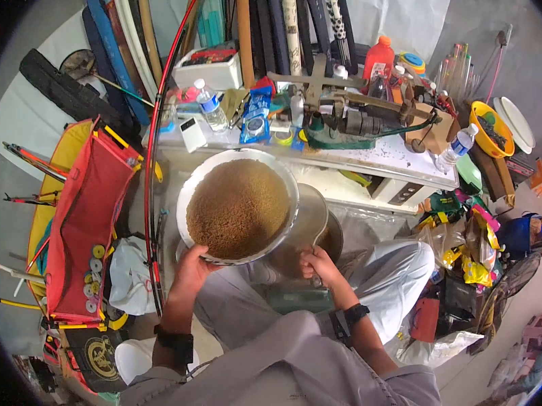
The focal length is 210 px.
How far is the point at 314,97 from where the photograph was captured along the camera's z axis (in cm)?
41.9

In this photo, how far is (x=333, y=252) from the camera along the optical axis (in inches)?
32.58

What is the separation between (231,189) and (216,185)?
1.55 inches

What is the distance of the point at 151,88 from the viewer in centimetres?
100.9

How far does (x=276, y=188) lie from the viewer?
1.495 feet

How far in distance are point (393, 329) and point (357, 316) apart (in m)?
0.16

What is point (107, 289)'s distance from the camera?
2.586 feet

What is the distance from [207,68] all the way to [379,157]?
0.70 m

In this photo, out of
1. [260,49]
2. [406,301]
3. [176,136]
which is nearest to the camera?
[406,301]

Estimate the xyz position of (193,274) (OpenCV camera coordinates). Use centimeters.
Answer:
(-15.2, 14.0, 36.9)

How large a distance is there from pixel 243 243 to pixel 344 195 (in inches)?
25.28

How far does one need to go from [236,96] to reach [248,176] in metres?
0.39

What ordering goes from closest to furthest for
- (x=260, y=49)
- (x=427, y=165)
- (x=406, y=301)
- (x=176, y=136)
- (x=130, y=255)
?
(x=406, y=301)
(x=427, y=165)
(x=260, y=49)
(x=176, y=136)
(x=130, y=255)

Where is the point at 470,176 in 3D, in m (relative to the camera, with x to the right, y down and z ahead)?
(0.811, -0.105, 0.544)

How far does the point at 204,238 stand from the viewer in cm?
42.9

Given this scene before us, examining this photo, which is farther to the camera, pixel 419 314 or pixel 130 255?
pixel 130 255

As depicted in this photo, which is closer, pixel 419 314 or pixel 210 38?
pixel 419 314

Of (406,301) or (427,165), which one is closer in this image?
(406,301)

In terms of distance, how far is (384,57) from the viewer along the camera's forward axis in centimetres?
49.8

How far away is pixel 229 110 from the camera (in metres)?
0.68

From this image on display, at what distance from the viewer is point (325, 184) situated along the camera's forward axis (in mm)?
927

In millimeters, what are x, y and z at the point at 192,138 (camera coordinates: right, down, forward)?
(-290, -234, 697)

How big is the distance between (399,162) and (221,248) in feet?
1.91
